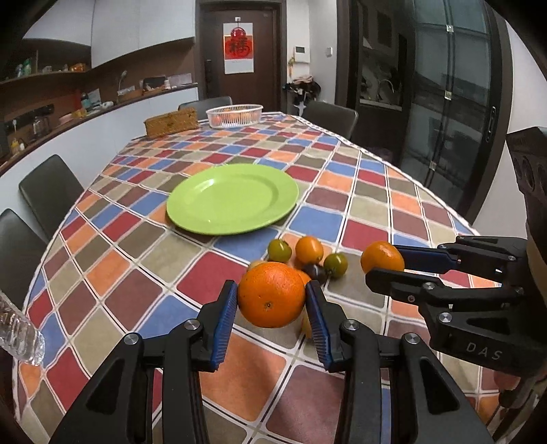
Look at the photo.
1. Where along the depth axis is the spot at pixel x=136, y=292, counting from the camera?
20.8 centimetres
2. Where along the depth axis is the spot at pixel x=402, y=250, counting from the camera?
13.9 centimetres
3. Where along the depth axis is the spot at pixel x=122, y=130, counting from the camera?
142.9 centimetres
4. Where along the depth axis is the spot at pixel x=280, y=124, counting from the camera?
84.2 centimetres
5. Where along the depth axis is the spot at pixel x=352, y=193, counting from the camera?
37.0 centimetres
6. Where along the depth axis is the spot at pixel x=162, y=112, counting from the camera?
150.6 centimetres
